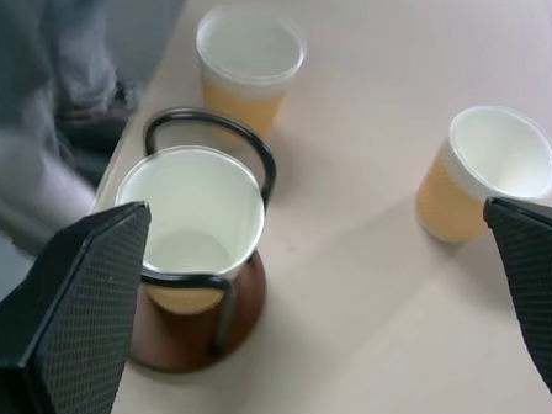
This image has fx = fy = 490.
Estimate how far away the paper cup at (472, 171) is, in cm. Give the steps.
Physical size ≈ 9.5 cm
Edges: (416, 203), (543, 133)
Size in pixels = √((543 − 416)² + (203 − 133)²) = 145 px
Distance = focal length × physical size ÷ size in pixels = 490 × 9.5 ÷ 145 = 32.1 cm
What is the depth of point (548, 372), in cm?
8.0
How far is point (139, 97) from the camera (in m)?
0.379
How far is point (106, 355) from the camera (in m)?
0.076
